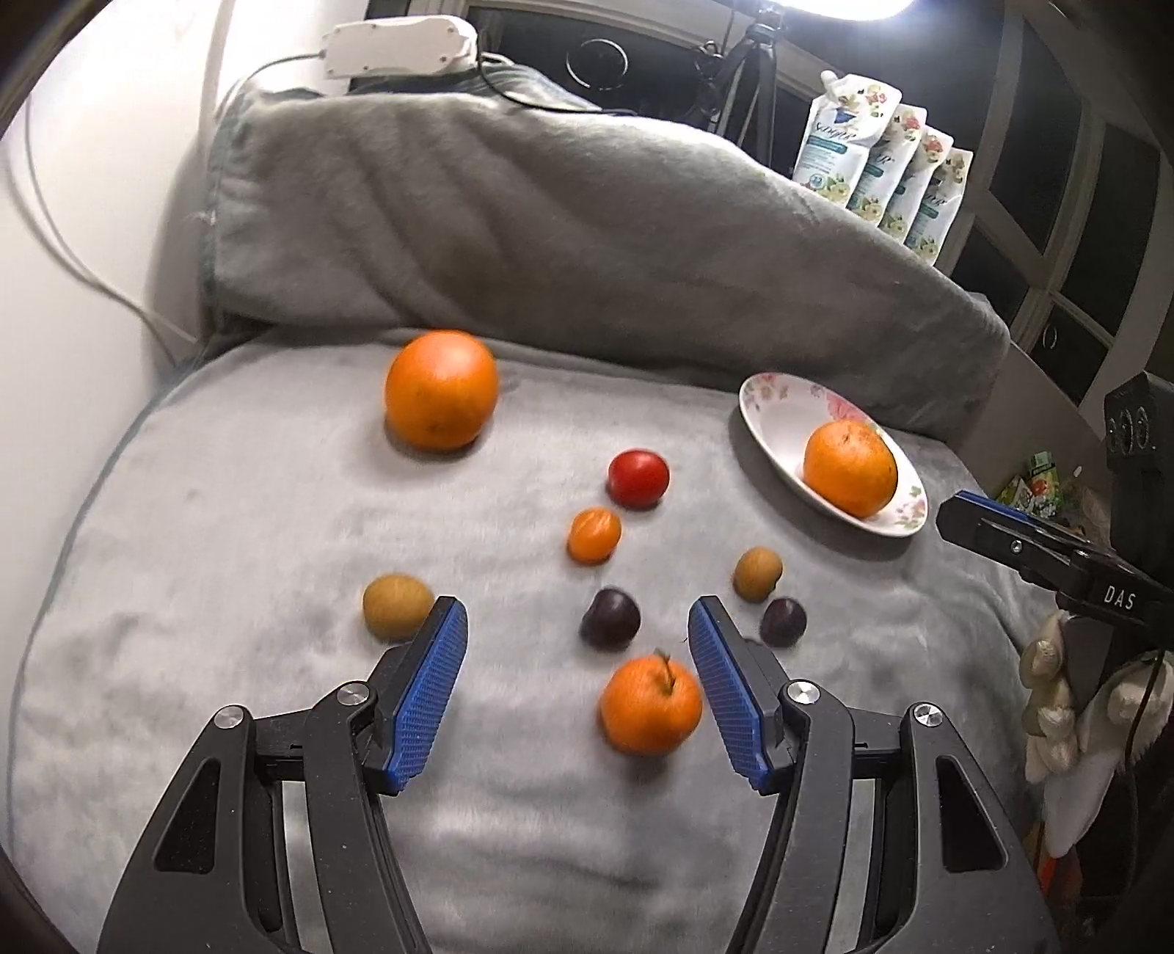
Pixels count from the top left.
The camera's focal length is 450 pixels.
Pushing the stemmed mandarin near (x=650, y=705) to the small mandarin near (x=593, y=536) moves it, in depth from the camera, farther
the dark plum is the destination; in depth from the camera, the cushion near (x=551, y=221) goes closer
In image terms, the vertical direction the cushion near (x=551, y=221) must move to reach the stemmed mandarin near (x=650, y=705) is down.
The translation of the red tomato near (x=639, y=479) that puts it where the dark plum near (x=611, y=618) is, in camera coordinates, is 0.019 m to the left, 0.057 m down and 0.059 m back.
